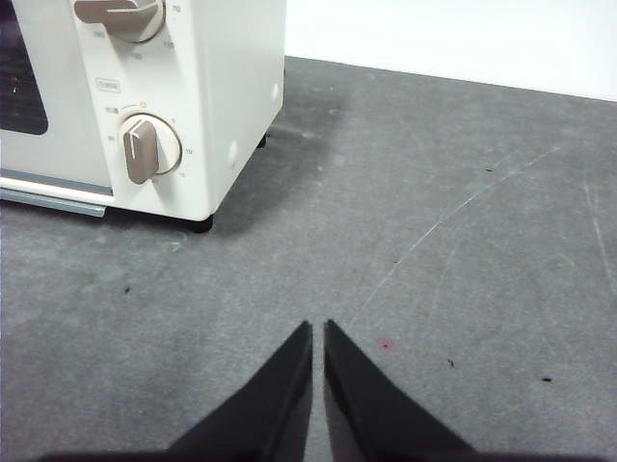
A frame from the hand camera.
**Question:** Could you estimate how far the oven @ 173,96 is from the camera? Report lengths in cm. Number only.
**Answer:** 22.9

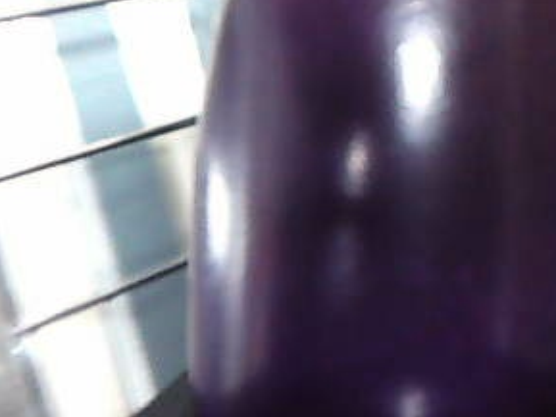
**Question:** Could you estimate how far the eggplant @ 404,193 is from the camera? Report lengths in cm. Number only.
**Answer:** 7.8

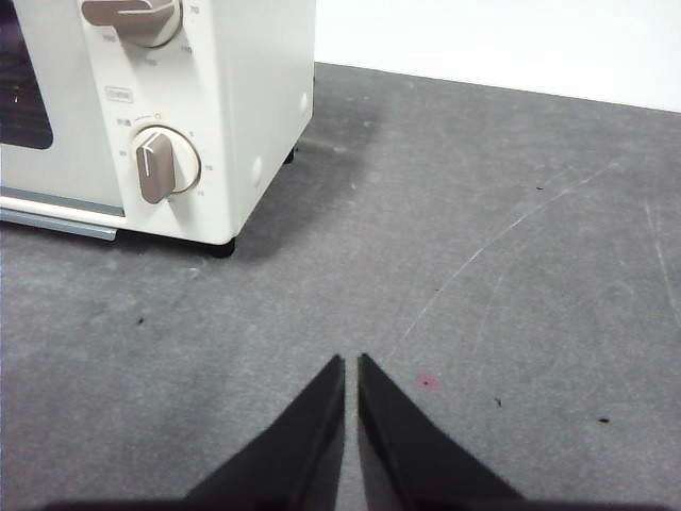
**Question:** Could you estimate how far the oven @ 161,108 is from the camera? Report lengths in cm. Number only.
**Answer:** 23.1

